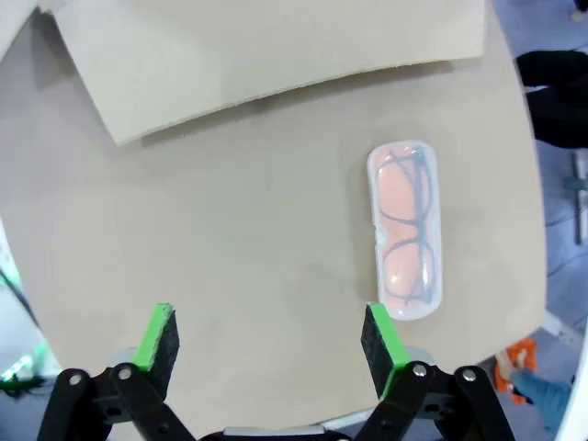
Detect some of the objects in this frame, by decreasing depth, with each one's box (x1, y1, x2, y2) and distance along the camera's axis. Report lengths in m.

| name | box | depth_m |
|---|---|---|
| eyeglasses | [374, 145, 436, 311] | 0.294 |
| beige cardboard sheet | [52, 0, 484, 143] | 0.206 |

